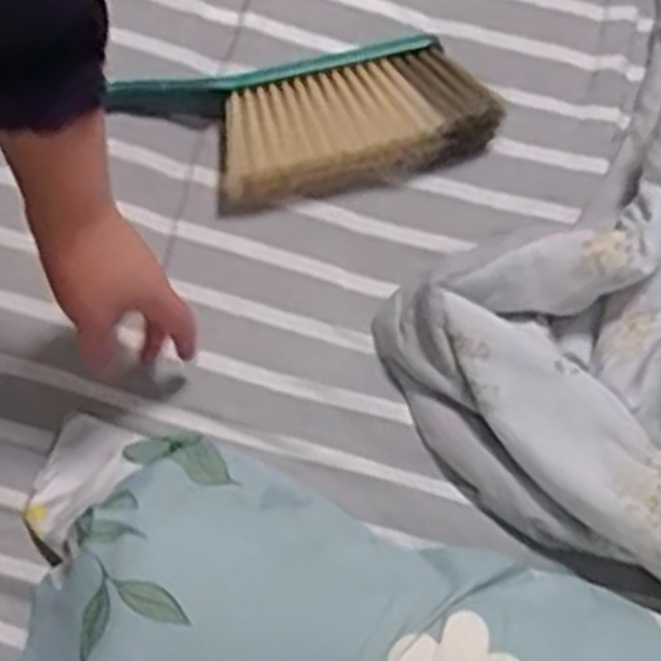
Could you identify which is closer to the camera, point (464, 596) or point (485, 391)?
point (464, 596)

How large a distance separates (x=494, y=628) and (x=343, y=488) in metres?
0.154

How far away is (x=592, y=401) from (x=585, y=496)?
62 mm

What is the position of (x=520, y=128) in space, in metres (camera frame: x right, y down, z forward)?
(0.139, -0.146, 0.797)

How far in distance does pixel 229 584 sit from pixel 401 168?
0.353m

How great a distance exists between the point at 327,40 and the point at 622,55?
0.736ft

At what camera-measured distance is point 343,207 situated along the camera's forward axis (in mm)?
750

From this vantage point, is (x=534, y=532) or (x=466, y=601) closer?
(x=466, y=601)

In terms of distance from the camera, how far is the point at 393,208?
75.5 cm

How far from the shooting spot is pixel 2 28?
1.498ft

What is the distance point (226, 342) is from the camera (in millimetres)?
693

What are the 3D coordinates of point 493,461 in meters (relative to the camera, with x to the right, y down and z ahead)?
(0.104, 0.085, 0.664)

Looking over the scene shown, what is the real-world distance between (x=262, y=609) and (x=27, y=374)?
0.809 ft

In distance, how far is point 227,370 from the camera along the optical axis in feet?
2.245

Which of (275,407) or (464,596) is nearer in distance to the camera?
(464,596)

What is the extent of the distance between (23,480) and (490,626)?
30.9 cm

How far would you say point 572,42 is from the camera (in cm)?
82.5

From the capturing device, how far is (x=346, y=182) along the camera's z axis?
754 mm

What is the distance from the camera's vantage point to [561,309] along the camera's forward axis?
69.3 centimetres

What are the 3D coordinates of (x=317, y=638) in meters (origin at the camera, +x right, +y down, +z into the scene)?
(-0.007, 0.163, 0.525)

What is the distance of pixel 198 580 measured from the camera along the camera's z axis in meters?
0.534
